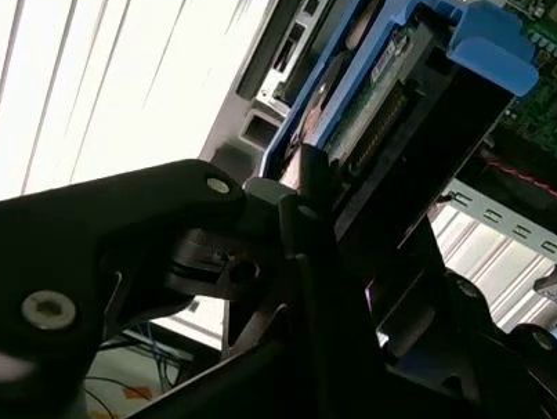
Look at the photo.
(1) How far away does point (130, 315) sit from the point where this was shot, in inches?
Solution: approximately 3.9in
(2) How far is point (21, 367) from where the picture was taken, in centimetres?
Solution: approximately 6.5cm
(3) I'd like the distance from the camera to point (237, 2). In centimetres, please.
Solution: approximately 44.1cm
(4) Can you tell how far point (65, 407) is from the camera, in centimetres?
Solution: approximately 7.1cm
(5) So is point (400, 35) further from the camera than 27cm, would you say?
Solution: nope
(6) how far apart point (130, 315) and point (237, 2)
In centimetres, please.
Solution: approximately 38.7cm
